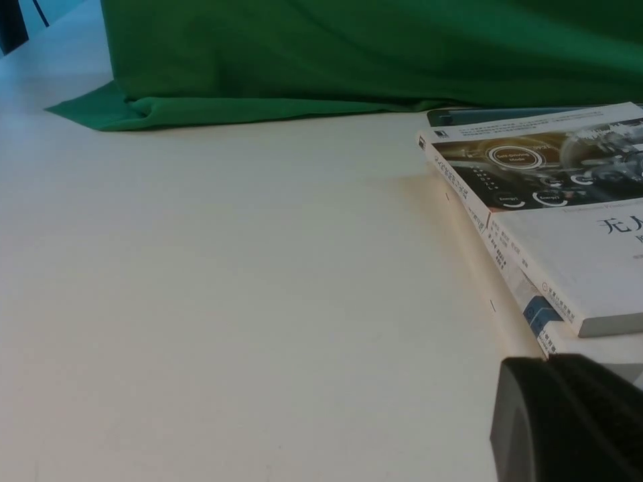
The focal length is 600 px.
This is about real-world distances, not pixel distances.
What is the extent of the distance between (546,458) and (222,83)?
52.0 cm

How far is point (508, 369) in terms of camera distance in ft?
0.36

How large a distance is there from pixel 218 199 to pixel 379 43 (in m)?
0.23

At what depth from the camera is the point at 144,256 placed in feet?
1.18

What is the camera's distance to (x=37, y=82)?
658 mm

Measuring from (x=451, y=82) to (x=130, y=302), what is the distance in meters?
0.38

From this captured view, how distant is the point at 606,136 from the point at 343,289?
232 mm

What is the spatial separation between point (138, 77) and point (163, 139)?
0.08m

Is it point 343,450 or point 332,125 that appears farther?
point 332,125

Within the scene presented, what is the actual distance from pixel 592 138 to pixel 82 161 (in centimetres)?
38.0

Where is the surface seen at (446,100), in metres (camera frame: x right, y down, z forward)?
(0.118, -0.133, 0.574)

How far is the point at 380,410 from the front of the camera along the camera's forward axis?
10.06 inches

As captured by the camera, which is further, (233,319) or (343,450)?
(233,319)

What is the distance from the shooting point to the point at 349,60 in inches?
21.74

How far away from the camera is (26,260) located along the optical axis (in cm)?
35.8

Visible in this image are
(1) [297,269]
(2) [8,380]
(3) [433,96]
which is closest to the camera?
(2) [8,380]

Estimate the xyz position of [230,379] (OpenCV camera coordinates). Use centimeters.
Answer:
(-4.1, 6.3, 27.2)

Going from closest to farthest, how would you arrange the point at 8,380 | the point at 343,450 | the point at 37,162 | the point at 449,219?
the point at 343,450, the point at 8,380, the point at 449,219, the point at 37,162

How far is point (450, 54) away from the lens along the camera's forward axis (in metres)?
0.55

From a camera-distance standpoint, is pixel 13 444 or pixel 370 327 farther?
pixel 370 327

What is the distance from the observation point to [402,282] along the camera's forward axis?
1.096 ft

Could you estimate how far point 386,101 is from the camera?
1.872 ft

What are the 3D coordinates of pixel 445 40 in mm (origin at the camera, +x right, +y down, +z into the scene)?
(109, -177, 537)
